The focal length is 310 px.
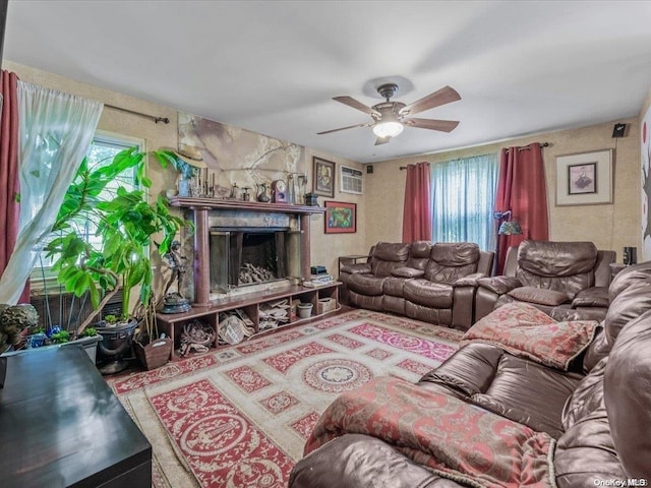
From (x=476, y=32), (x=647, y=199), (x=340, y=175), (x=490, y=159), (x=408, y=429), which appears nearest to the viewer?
(x=408, y=429)

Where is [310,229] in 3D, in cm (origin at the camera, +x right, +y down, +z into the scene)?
(-23, -23, 490)

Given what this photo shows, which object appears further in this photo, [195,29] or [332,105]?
[332,105]

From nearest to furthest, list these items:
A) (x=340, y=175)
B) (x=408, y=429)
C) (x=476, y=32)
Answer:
(x=408, y=429), (x=476, y=32), (x=340, y=175)

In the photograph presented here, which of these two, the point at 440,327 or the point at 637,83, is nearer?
the point at 637,83

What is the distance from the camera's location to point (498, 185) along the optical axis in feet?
14.7

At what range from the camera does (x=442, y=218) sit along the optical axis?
512cm

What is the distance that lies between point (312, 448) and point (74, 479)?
2.17 feet

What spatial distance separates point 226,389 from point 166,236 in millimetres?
1535

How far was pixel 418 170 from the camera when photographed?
527 centimetres

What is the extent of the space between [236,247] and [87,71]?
2165 mm

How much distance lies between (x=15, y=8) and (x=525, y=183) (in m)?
5.19

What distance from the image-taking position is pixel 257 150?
416 centimetres

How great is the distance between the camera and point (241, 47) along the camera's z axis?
2.19 meters

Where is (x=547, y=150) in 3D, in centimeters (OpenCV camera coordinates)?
(298, -125, 418)

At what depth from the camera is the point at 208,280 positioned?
337cm

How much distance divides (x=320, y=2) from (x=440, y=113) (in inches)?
83.5

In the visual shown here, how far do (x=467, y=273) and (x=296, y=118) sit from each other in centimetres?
305

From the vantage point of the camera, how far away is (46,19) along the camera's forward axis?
6.21ft

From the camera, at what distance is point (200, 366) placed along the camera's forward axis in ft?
9.00

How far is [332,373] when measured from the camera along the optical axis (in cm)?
258

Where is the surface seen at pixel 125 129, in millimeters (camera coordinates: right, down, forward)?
(-1888, -1081, 2947)
